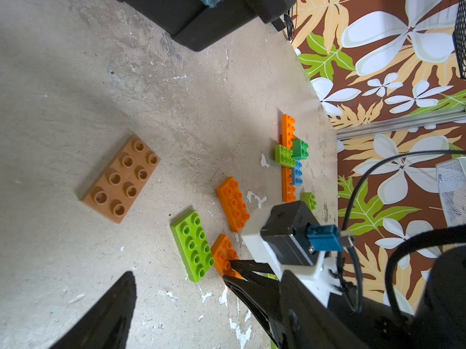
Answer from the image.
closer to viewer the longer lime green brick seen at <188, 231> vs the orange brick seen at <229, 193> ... The longer lime green brick.
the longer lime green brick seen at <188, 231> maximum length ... 0.065 m.
